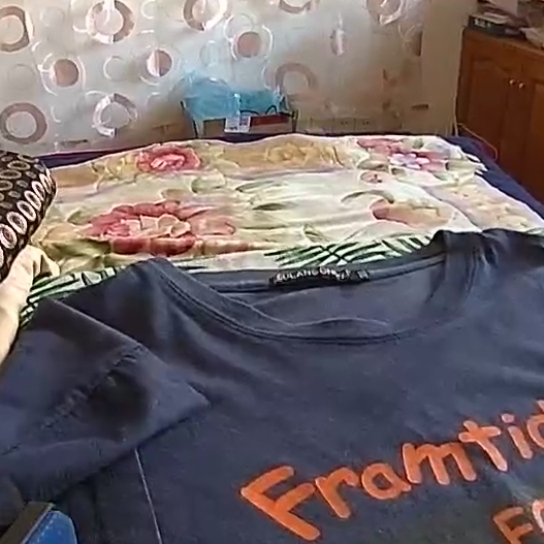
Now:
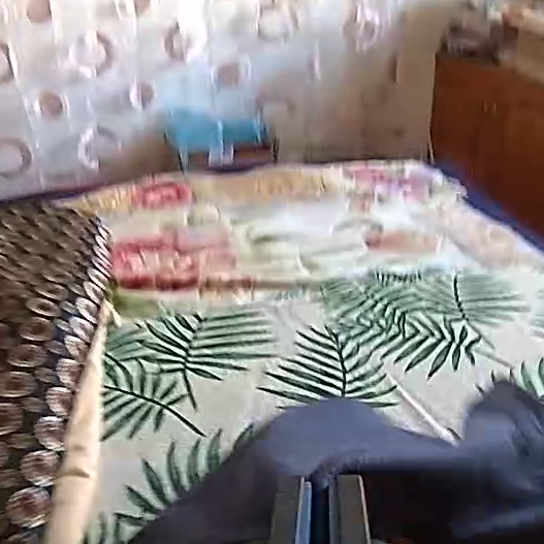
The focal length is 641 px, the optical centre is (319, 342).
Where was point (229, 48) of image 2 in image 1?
[249, 17]
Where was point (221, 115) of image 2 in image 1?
[240, 84]
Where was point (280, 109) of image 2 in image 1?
[300, 80]
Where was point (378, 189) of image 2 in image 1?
[393, 161]
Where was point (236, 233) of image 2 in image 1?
[241, 201]
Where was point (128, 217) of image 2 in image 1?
[132, 182]
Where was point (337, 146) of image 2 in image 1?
[358, 119]
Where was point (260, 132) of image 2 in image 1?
[279, 103]
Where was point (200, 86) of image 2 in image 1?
[220, 55]
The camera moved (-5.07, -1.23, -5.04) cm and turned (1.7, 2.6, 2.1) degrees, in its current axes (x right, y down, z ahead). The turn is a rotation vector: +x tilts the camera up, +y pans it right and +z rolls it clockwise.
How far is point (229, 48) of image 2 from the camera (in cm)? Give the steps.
Match in image 1: (249, 17)
Lens distortion: too large to triangulate
Depth by eye: about 190.8 cm
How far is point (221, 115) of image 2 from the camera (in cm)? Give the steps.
Match in image 1: (240, 84)
Lens distortion: too large to triangulate
Depth by eye: about 199.9 cm
